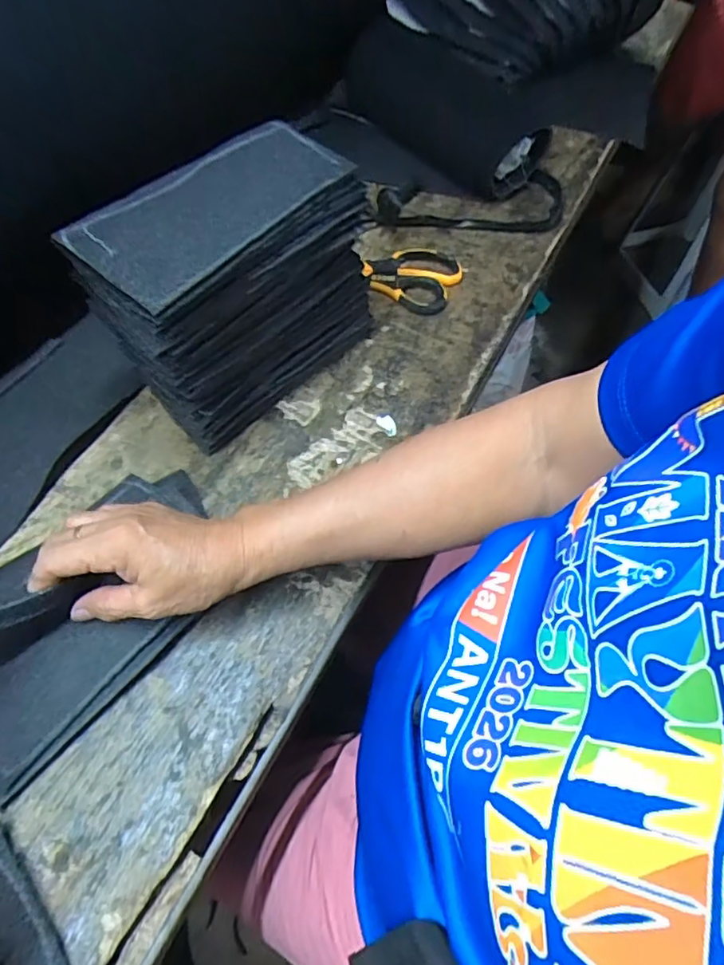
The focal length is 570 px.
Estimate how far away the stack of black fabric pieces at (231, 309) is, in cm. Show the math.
Edges: (100, 320), (360, 177)
True span ≈ 23.7 cm
Span in the image = √((360 − 100)² + (320 − 177)²) = 297 px
Depth = focal length × true span / span in the image = 570 × 23.7 / 297 = 45.5 cm
